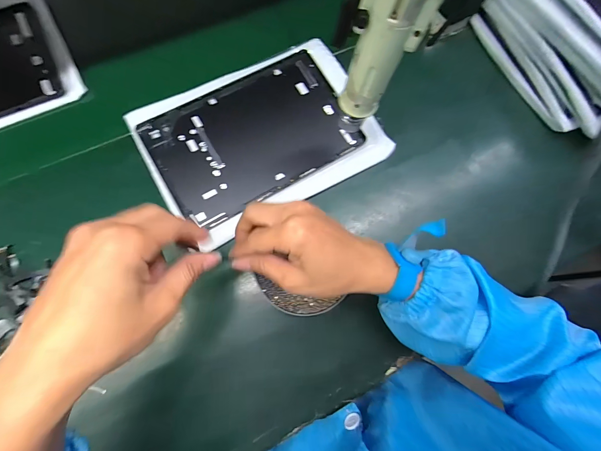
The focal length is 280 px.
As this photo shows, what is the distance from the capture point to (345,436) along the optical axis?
12.15 inches

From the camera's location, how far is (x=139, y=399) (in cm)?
30.8

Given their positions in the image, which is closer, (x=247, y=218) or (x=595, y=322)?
(x=247, y=218)

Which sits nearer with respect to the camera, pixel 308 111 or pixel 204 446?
pixel 204 446

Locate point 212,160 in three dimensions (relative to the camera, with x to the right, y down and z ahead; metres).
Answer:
(-0.107, -0.079, 0.339)

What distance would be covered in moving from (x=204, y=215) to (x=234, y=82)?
0.183m

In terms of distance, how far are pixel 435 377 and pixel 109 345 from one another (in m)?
0.329

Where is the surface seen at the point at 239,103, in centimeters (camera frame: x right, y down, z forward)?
(-8.0, -15.8, 36.2)

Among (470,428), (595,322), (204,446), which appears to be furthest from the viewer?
(595,322)

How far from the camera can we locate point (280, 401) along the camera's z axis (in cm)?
29.8

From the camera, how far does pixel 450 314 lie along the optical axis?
21.9 centimetres

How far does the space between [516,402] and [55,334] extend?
1.122ft

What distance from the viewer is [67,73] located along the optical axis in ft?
1.189

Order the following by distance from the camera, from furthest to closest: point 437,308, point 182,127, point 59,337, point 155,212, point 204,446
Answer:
point 182,127 → point 204,446 → point 437,308 → point 155,212 → point 59,337

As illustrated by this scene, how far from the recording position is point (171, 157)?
1.095 ft

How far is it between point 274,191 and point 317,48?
21.6 cm

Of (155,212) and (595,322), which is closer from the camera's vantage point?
(155,212)

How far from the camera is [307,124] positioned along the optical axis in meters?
0.366

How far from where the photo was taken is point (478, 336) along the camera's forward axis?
0.226 meters

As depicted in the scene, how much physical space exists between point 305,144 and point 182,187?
0.521 feet

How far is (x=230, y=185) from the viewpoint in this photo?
1.097 ft

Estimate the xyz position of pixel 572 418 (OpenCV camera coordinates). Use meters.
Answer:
(0.199, 0.141, 0.206)

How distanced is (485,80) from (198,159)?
470 millimetres
